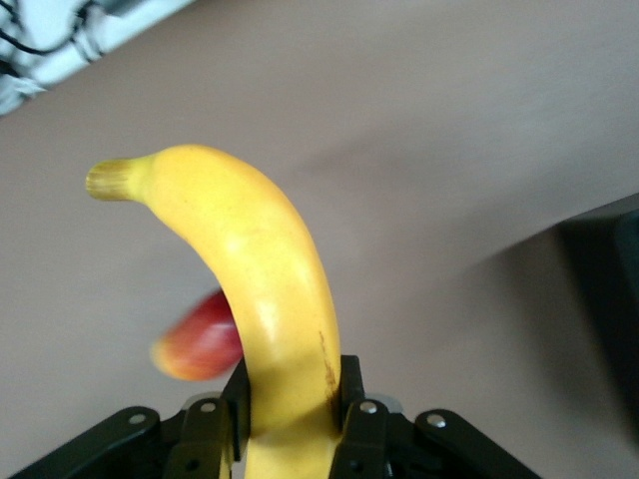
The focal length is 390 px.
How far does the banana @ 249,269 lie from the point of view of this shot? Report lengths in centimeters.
12.6

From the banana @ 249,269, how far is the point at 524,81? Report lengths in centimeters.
32.4

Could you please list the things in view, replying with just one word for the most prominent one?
Banana

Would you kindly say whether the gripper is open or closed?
Closed around the yellow fruit.

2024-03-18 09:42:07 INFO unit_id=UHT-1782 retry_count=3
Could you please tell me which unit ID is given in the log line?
The unit ID in the log line is UHT-1782.

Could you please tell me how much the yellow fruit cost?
Sorry, I can't tell its price.

